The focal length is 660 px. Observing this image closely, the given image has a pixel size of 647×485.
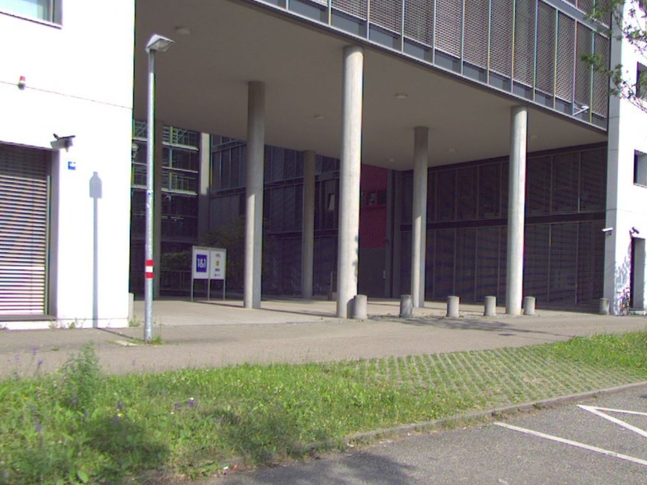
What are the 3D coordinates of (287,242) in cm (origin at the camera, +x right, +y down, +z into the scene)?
(-238, 4, 4469)

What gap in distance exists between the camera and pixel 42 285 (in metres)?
12.3

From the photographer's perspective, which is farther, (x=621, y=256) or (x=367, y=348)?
(x=621, y=256)

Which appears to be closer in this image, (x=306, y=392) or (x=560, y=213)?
(x=306, y=392)

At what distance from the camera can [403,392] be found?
671 cm

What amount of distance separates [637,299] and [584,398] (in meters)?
22.3

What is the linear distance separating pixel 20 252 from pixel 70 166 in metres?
1.75

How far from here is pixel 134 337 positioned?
35.2 ft

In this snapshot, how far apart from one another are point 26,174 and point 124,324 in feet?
10.3

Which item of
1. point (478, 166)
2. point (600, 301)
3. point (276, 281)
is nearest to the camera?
point (600, 301)

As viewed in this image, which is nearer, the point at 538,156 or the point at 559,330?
the point at 559,330

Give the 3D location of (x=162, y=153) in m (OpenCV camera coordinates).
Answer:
(-6.51, -3.45, 27.16)

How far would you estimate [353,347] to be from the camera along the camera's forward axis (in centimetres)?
1063

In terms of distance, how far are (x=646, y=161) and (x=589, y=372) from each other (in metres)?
21.3

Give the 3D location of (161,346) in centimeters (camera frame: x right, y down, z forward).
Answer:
(-248, 153, 1005)

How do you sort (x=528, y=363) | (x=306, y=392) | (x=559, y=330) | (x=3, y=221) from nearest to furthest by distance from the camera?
(x=306, y=392) < (x=528, y=363) < (x=3, y=221) < (x=559, y=330)

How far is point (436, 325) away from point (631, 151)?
606 inches

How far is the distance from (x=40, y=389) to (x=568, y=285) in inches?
1051

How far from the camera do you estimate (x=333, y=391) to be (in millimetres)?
6946

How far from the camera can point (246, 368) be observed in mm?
7745

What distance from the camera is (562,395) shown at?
314 inches

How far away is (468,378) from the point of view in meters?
8.53

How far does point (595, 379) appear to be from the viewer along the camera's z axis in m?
9.29
